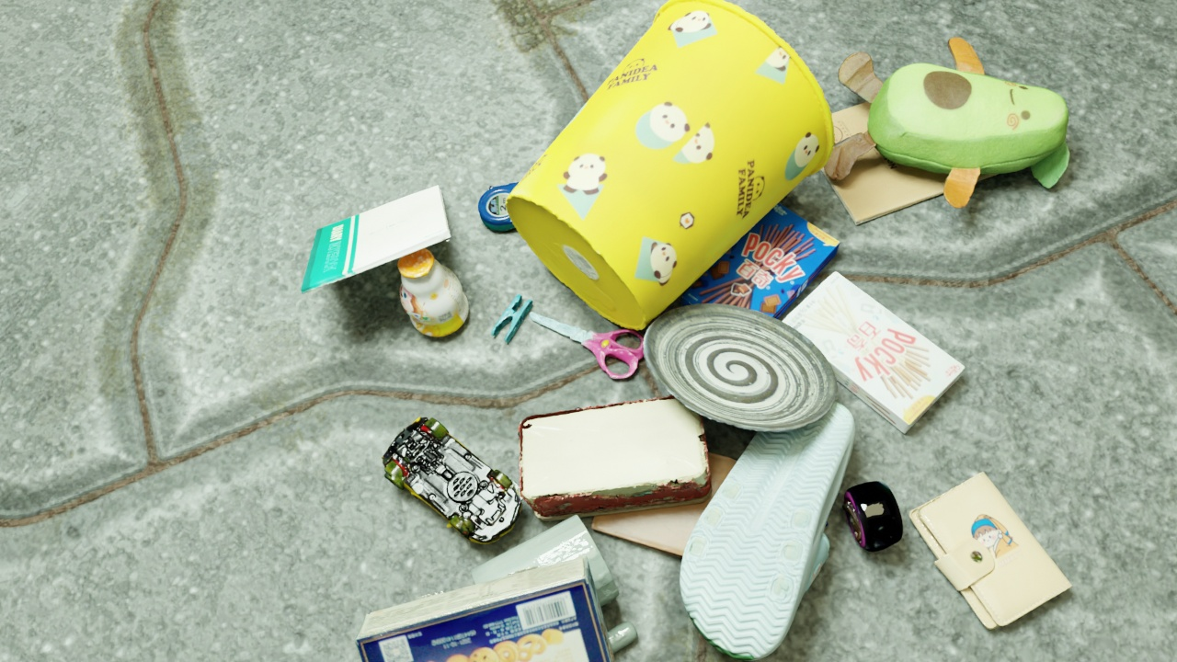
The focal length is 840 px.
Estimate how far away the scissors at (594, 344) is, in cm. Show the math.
Opposite edges: (528, 317), (642, 339)
True size across the line of sight ≈ 12.0 cm
Size in the image = √((642 - 528)² + (339 - 317)²) = 116 px
Depth = focal length × true size / size in the image = 840 × 12.0 / 116 = 86.9 cm
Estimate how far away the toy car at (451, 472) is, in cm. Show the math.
Opposite edges: (395, 437), (511, 530)
True size across the line of sight ≈ 14.0 cm
Size in the image = √((511 - 395)² + (530 - 437)²) = 149 px
Depth = focal length × true size / size in the image = 840 × 14.0 / 149 = 78.9 cm
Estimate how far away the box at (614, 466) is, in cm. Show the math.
Opposite edges: (518, 470), (707, 448)
True size across the line of sight ≈ 17.0 cm
Size in the image = √((707 - 518)² + (470 - 448)²) = 190 px
Depth = focal length × true size / size in the image = 840 × 17.0 / 190 = 75.2 cm
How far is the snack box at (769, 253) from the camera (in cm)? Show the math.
Opposite edges: (684, 304), (786, 208)
True size across the line of sight ≈ 14.6 cm
Size in the image = √((786 - 684)² + (304 - 208)²) = 140 px
Depth = focal length × true size / size in the image = 840 × 14.6 / 140 = 87.6 cm
